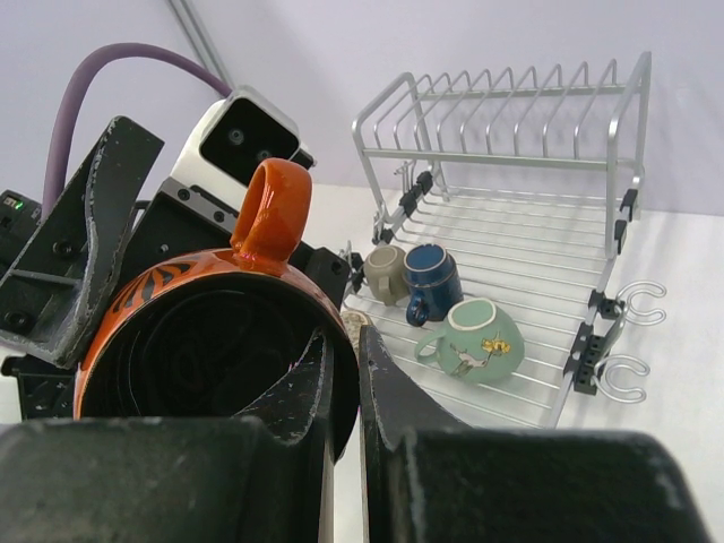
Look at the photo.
The z-distance from the camera to the beige mug seen at (385,272) is 56 cm.
Between point (553,415) and point (565,355), the one that lies farther from the camera is point (565,355).
The camera sees the blue mug seen at (434,277) at a depth of 50 cm.
The estimated depth of point (317,365) from the camera is 11 cm.
Of the pair the mint mug seen at (476,337) and point (222,201), the one farther out is the mint mug seen at (476,337).
Between the mint mug seen at (476,337) and point (565,355), the distance is 13 cm.
